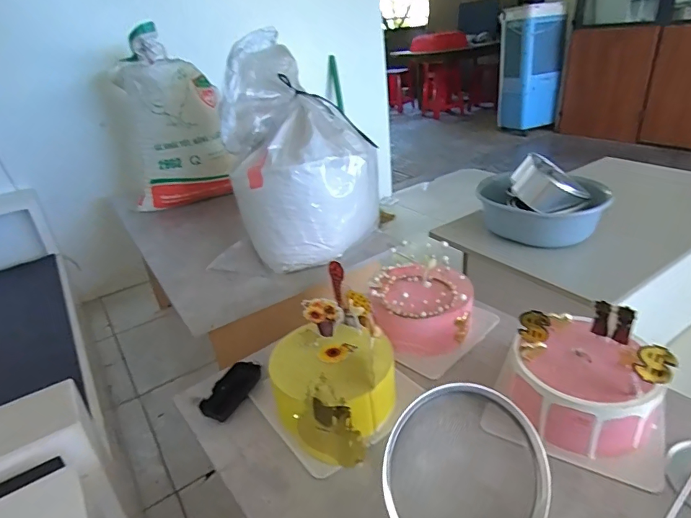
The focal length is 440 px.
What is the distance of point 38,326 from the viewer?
1259 mm

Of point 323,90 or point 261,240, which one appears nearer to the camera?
point 261,240

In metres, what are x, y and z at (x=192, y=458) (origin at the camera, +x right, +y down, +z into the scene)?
(-0.398, 0.519, 1.151)

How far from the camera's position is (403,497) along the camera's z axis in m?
0.45

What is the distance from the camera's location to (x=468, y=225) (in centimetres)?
125.6

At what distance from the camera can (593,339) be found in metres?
0.60

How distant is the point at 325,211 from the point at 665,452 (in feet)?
2.38

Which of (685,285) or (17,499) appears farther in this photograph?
(685,285)

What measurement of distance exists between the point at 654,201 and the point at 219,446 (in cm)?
150.9

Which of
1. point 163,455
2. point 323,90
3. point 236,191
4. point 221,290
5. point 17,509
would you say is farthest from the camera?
point 323,90

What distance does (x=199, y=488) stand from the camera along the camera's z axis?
3.638ft

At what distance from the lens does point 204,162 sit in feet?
4.74

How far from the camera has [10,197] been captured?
5.745 ft

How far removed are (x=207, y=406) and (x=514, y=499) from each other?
1.416 ft

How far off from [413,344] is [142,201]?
1118mm

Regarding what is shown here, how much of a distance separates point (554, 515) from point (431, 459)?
0.16m

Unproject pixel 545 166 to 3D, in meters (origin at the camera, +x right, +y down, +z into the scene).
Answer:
(0.509, -0.237, 1.127)

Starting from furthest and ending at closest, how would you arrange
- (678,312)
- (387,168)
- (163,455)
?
(387,168), (678,312), (163,455)

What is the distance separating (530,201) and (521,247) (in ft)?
0.68

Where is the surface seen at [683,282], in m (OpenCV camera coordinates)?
(0.963, 0.066, 1.256)

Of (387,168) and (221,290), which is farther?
(387,168)

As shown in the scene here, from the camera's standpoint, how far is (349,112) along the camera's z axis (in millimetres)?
2387

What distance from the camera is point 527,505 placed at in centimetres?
46.0
